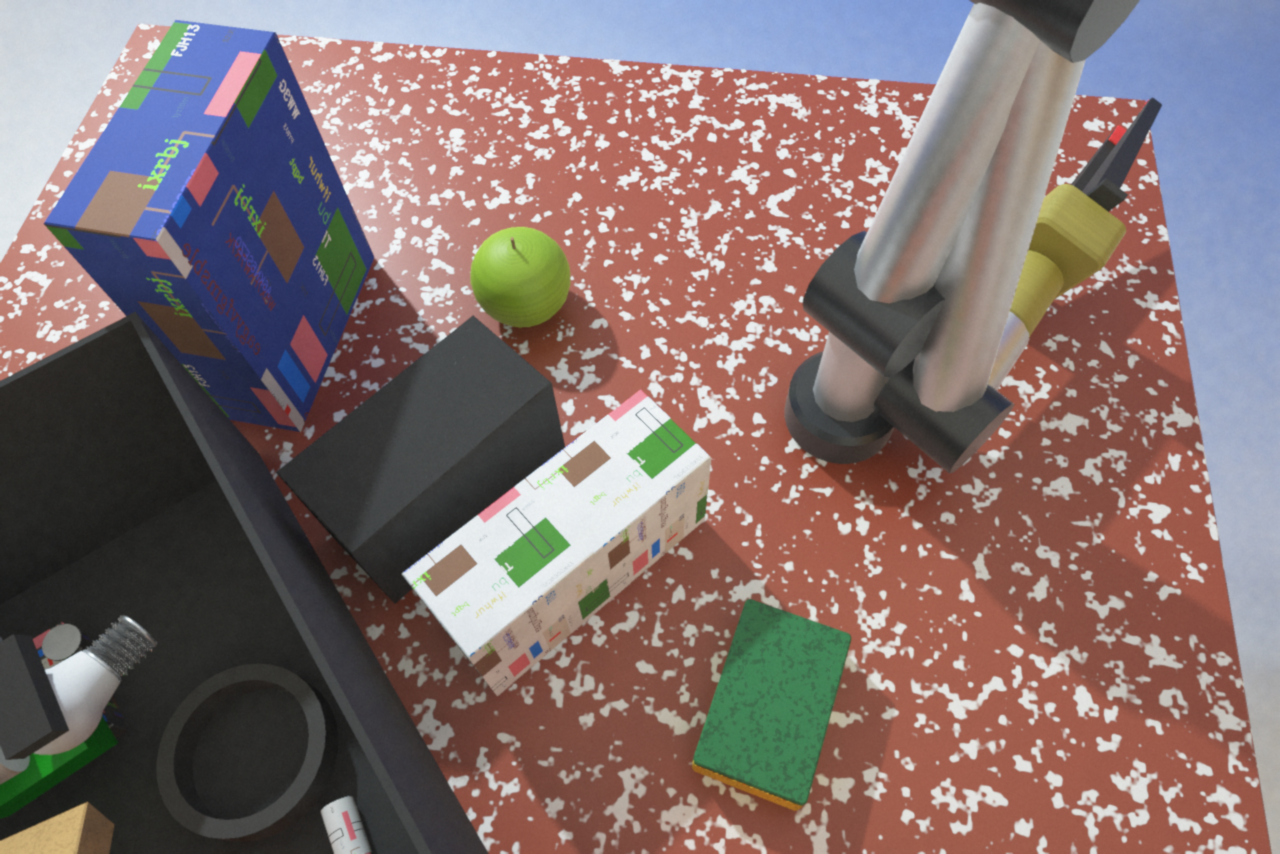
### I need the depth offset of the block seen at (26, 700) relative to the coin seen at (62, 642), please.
My estimate is -104 mm.

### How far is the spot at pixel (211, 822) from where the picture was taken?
504 mm from the camera.

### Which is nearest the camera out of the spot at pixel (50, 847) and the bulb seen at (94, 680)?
It looks like the spot at pixel (50, 847) is nearer.

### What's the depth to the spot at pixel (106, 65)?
1709 mm from the camera.

